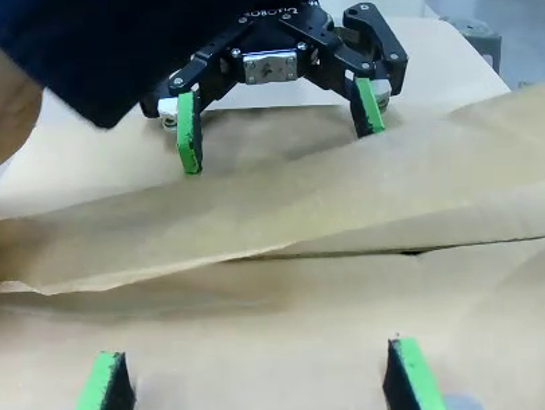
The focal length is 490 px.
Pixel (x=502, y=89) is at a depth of 20.4 in.
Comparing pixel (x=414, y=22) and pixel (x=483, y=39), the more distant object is pixel (x=483, y=39).
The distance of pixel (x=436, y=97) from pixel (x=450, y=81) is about 2.3 in.
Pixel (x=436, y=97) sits 19.6 in from the camera.
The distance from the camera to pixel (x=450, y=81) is 21.2 in.
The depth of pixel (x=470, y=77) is 21.6 in.
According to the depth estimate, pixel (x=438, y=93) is 20.0 in from the camera.
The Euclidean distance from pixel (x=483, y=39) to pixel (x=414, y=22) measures 60.2 in.
